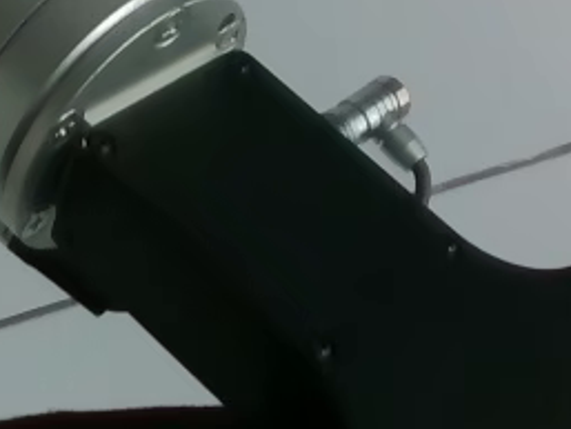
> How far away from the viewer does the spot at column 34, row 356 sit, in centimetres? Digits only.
65
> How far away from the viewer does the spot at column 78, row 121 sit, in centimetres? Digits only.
20
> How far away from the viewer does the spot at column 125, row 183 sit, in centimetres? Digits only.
20
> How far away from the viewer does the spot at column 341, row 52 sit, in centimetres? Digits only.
65
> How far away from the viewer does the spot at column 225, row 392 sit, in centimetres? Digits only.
20
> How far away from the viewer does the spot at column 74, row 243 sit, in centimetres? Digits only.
22
